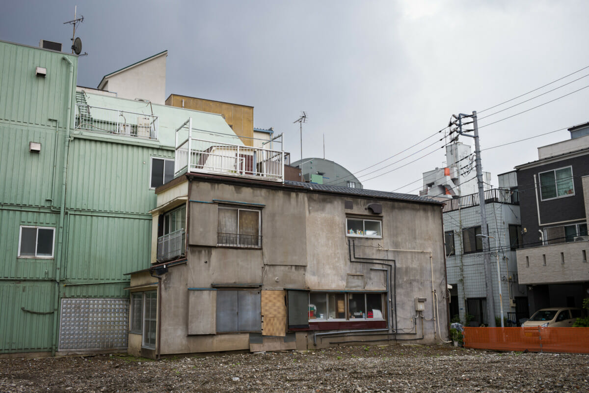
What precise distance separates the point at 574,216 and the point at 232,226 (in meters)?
19.8

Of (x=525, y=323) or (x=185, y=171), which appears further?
(x=525, y=323)

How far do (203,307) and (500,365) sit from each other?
9.61 metres

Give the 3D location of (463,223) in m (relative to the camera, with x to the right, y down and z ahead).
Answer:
(10.95, 1.77, 33.94)

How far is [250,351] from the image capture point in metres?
18.5

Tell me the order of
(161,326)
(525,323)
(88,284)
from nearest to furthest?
(161,326), (88,284), (525,323)

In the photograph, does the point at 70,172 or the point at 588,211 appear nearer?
the point at 70,172

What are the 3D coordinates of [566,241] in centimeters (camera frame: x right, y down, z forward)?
(1482, 248, 2850)

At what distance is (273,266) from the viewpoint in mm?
19750

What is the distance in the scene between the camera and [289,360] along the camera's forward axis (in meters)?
17.2

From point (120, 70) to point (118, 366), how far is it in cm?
1918

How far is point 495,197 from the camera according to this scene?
32656mm

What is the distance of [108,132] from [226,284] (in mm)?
8942

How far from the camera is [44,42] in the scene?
70.4 feet

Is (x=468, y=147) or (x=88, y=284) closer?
(x=88, y=284)

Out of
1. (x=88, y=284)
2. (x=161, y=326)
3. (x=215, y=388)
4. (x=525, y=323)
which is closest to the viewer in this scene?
(x=215, y=388)

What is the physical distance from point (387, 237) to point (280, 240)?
17.1 feet

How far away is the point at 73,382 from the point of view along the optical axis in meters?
12.7

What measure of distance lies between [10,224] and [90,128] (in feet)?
18.0

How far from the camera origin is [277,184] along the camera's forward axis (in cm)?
2047

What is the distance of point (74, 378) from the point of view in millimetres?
13391

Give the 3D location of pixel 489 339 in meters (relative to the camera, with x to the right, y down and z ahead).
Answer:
(7.87, 5.75, 21.09)

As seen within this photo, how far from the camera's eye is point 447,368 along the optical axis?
14734mm
